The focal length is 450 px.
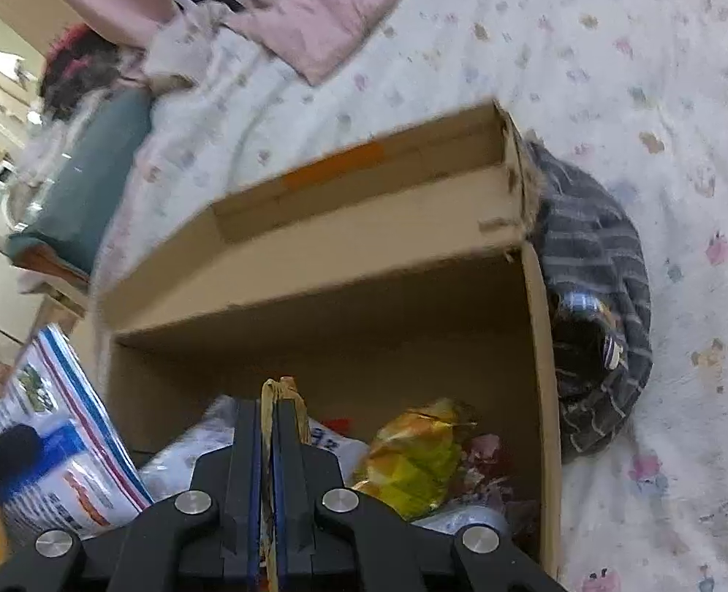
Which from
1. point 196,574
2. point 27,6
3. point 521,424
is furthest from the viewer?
point 27,6

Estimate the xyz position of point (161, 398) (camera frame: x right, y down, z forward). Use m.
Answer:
(-0.155, 0.081, 0.318)

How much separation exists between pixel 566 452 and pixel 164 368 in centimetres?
29.5

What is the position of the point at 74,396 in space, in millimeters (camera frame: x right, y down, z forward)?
(-132, 48, 173)

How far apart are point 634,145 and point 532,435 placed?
0.806 feet

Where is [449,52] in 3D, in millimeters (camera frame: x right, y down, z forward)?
(119, -293, 491)

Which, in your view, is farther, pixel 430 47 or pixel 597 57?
pixel 430 47

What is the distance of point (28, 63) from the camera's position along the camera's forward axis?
6.966 ft

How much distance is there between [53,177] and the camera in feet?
1.756

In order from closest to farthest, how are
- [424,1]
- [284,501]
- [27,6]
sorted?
[284,501]
[424,1]
[27,6]

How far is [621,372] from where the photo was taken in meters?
0.201

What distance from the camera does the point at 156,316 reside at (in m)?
0.281

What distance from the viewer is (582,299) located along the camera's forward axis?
0.741 feet

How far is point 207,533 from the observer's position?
0.231 feet

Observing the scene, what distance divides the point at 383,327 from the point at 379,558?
204 millimetres

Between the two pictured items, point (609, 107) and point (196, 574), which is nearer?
point (196, 574)

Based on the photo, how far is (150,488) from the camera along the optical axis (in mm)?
236

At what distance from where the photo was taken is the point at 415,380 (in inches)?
11.29

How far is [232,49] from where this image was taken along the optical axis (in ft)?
2.381

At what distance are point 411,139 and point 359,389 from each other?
0.196m

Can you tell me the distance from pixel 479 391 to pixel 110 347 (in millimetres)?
254

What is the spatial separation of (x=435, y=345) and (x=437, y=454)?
10.3 centimetres

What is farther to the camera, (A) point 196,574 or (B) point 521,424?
(B) point 521,424
